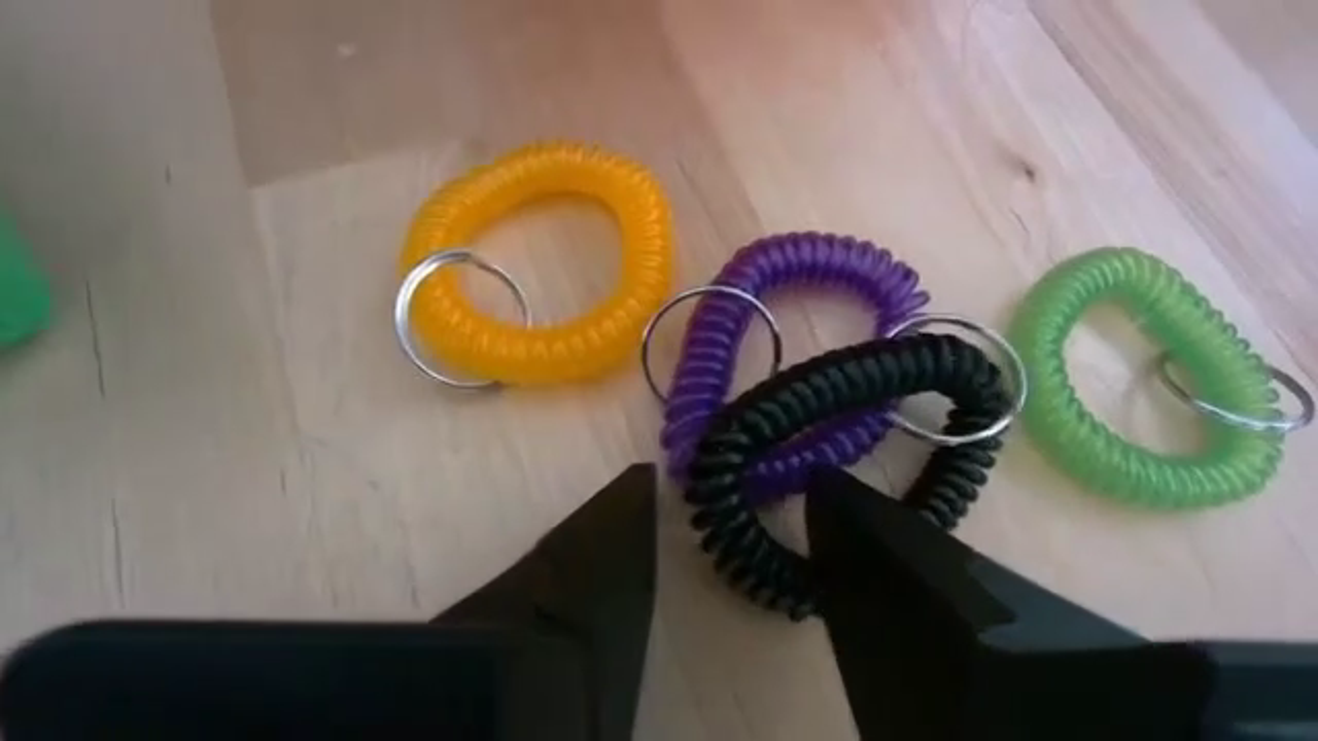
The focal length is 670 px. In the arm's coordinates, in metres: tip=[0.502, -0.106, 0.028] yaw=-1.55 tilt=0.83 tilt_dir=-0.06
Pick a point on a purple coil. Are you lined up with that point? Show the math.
Purple coil: at (812, 258)
Going straight down, the gripper lands at: (724, 499)
Error right in the image: about 0.020 m
Error up in the image: about 0.051 m
Image right, in the arm's axes = (cos(yaw), sin(yaw)) = (cos(-1.55), sin(-1.55)) = (0.021, -1.000)
Image up, in the arm's axes = (-sin(yaw), cos(yaw)) = (1.000, 0.021)
Move = error right * image right + error up * image up = 0.020 * (0.021, -1.000) + 0.051 * (1.000, 0.021) = (0.051, -0.019) m
Target = tip + move = (0.502, -0.106) + (0.051, -0.019) = (0.553, -0.125) m
Length of the move = sqrt(0.051^2 + (-0.019)^2) = 0.054 m
Lined up (within 0.02 m)? 0.054 >= 0.02, so no
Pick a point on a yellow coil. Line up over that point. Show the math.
Yellow coil: at (561, 353)
Going straight down, the gripper lands at: (724, 499)
Error right in the image: about -0.029 m
Error up in the image: about 0.032 m
Image right, in the arm's axes = (cos(yaw), sin(yaw)) = (cos(-1.55), sin(-1.55)) = (0.021, -1.000)
Image up, in the arm's axes = (-sin(yaw), cos(yaw)) = (1.000, 0.021)
Move = error right * image right + error up * image up = -0.029 * (0.021, -1.000) + 0.032 * (1.000, 0.021) = (0.031, 0.030) m
Target = tip + move = (0.502, -0.106) + (0.031, 0.030) = (0.533, -0.076) m
Length of the move = sqrt(0.031^2 + 0.030^2) = 0.043 m
Lined up before moving (within 0.02 m)? 0.043 >= 0.02, so no
